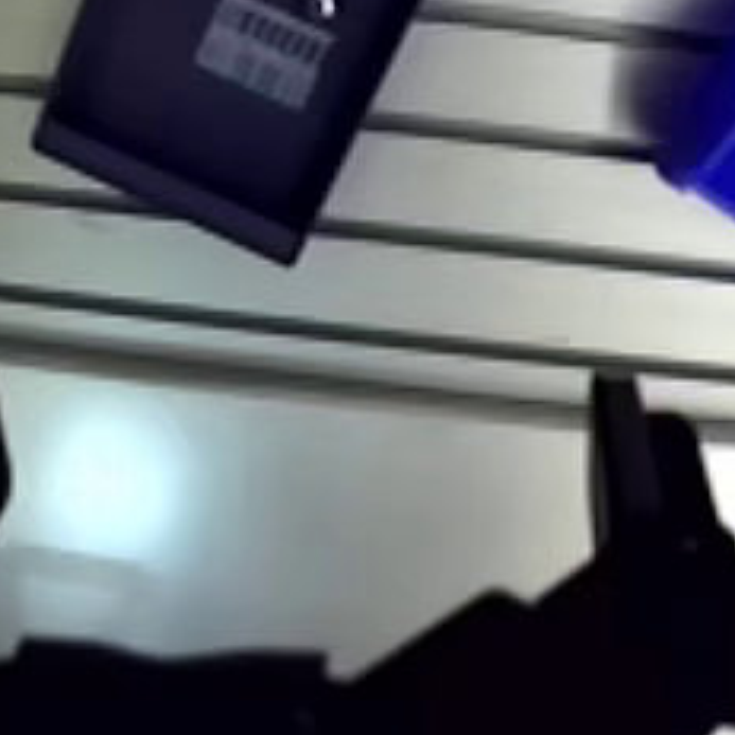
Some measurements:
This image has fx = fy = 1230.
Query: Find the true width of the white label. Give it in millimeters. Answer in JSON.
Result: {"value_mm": 50}
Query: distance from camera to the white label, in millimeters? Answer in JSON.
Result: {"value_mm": 496}
